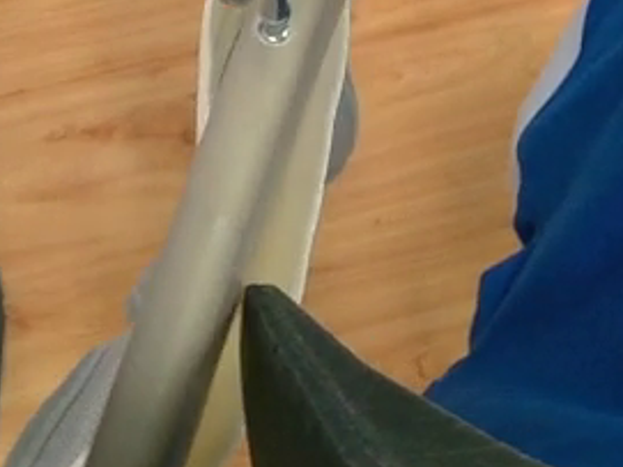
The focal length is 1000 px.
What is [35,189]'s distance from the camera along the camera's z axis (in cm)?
60.5

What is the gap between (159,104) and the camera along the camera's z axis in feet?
2.09

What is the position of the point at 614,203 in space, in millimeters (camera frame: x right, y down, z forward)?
(76, -8, 276)

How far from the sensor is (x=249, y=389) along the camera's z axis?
13.8 cm

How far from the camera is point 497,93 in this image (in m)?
0.68

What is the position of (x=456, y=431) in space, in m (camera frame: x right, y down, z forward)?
(0.012, 0.017, 0.094)

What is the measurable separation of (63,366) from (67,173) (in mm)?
123

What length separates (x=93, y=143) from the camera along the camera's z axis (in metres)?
0.62

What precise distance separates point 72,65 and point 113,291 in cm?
15.8

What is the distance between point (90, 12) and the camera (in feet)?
2.14

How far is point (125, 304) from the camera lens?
590 mm

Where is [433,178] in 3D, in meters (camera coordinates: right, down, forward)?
(0.073, -0.035, 0.650)

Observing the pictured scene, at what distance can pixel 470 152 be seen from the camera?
0.66 meters

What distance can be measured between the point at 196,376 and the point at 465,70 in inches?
22.76

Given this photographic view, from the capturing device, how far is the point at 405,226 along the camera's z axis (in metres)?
0.64
